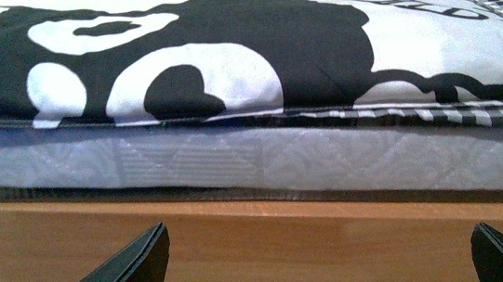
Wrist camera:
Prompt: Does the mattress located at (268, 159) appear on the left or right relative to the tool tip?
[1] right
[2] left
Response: 2

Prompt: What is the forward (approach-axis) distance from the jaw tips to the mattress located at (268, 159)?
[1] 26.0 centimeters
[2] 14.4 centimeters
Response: 2

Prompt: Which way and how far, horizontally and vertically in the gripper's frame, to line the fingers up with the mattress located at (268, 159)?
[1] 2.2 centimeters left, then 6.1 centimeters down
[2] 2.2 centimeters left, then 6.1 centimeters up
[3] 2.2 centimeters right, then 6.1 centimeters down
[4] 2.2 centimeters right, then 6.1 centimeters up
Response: 1

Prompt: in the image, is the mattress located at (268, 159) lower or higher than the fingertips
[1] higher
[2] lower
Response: 1

